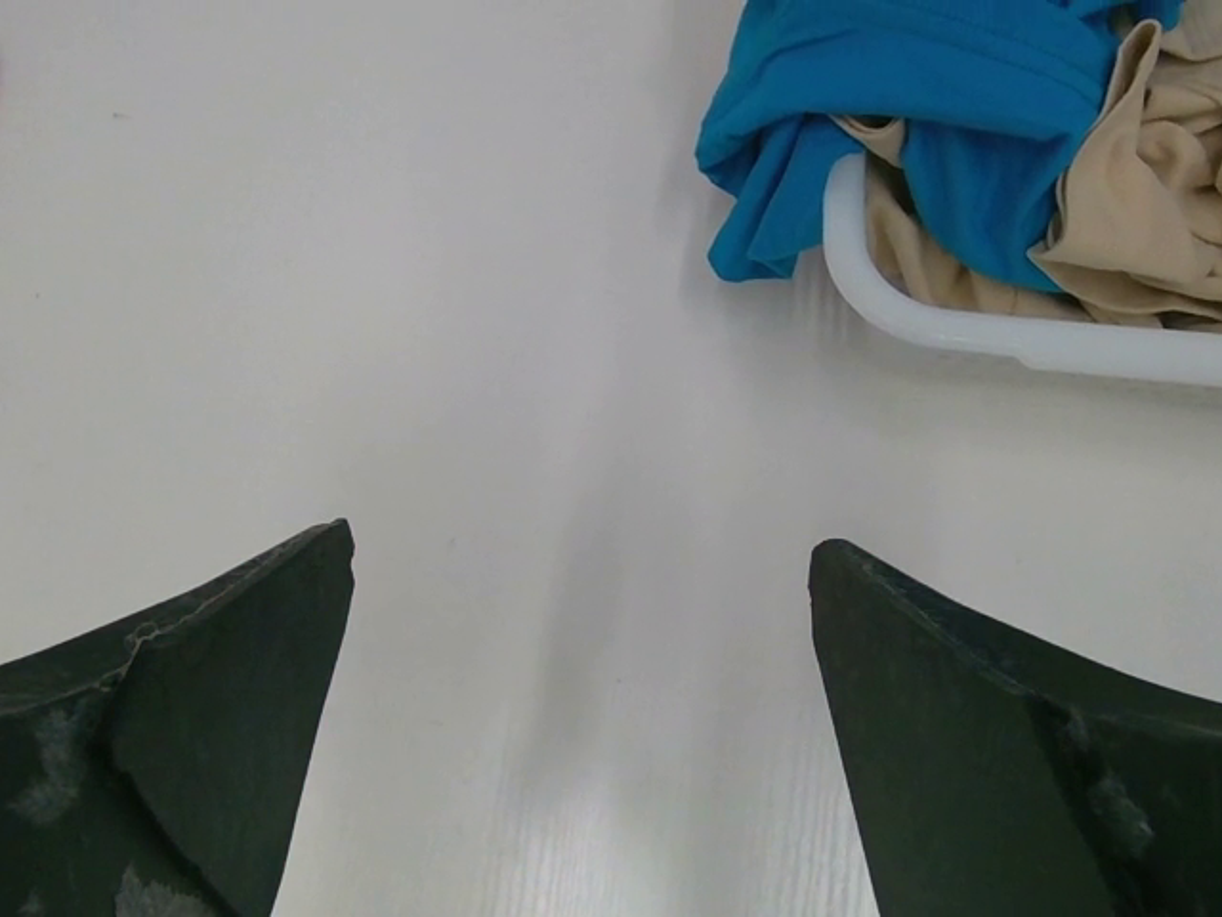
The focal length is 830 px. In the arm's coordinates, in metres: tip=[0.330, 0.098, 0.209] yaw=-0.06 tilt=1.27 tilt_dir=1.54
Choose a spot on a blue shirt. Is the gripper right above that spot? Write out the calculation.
Blue shirt: at (984, 67)
Where the gripper would land: (631, 687)
Offset right in the image ≈ 0.118 m
Offset up in the image ≈ 0.167 m
Image right, in the arm's axes = (cos(yaw), sin(yaw)) = (cos(-0.06), sin(-0.06)) = (0.998, -0.060)
Image up, in the arm's axes = (-sin(yaw), cos(yaw)) = (0.060, 0.998)
Move = offset right · image right + offset up · image up = 0.118 · (0.998, -0.060) + 0.167 · (0.060, 0.998) = (0.128, 0.160) m
Goal = tip + move = (0.330, 0.098) + (0.128, 0.160) = (0.458, 0.258) m
Length of the move = √(0.128² + 0.160²) = 0.205 m
Lined up (within 0.02 m)? 0.205 ≥ 0.02, so no
